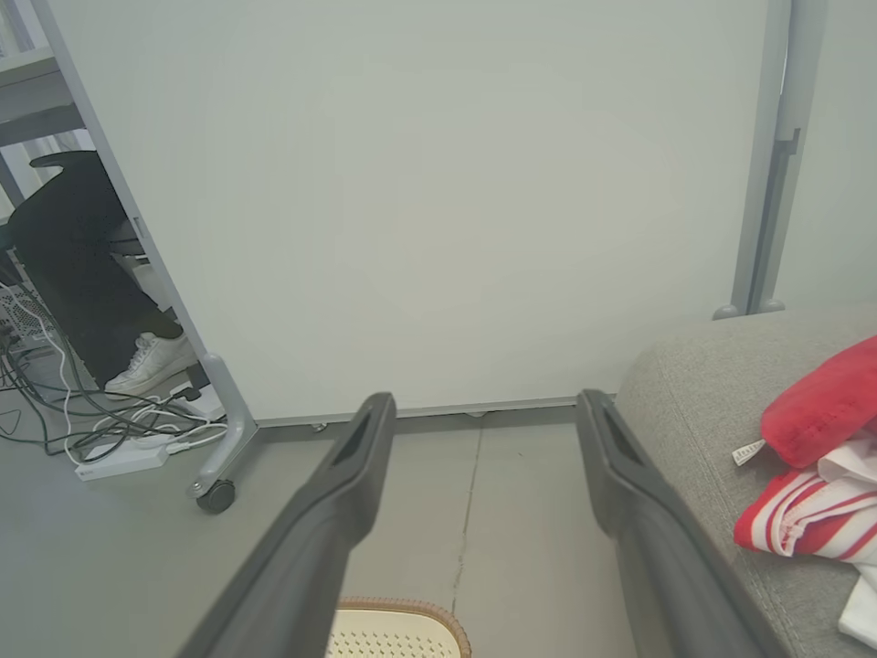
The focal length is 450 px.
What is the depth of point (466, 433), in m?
0.960
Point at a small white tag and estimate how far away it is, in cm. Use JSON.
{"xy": [742, 453], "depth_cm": 31.8}
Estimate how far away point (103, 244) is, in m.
1.249
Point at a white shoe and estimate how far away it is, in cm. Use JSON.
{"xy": [162, 357], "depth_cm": 137.2}
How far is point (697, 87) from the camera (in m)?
0.608
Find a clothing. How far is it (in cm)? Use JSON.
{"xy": [64, 222], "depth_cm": 116.6}
